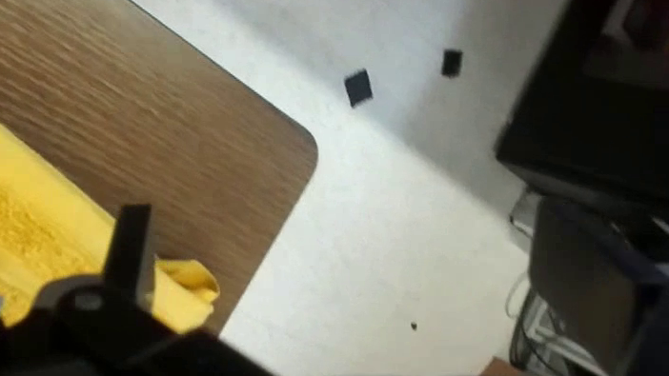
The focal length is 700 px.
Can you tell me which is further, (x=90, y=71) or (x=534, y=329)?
(x=534, y=329)

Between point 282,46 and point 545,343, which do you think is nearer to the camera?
point 282,46

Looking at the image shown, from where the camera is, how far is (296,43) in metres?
1.19

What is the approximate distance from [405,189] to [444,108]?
0.18 m

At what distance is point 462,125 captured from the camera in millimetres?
1483

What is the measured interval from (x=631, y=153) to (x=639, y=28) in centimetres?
24.5

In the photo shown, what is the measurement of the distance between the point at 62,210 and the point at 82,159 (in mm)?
26

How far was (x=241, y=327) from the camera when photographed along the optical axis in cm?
131.9

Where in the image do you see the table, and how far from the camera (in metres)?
[28,60], 0.256 metres

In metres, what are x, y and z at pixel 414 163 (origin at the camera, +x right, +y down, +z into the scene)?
(0.154, -0.051, 1.433)

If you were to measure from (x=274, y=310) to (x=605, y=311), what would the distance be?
4.087 ft

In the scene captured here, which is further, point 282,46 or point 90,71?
point 282,46

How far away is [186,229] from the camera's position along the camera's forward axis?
1.065 feet

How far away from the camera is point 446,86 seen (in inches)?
55.88

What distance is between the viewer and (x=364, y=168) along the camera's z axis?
53.73 inches

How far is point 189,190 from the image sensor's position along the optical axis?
31.8 centimetres

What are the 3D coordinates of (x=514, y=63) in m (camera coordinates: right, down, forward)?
(0.368, -0.262, 1.520)

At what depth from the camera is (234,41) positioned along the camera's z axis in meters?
1.12
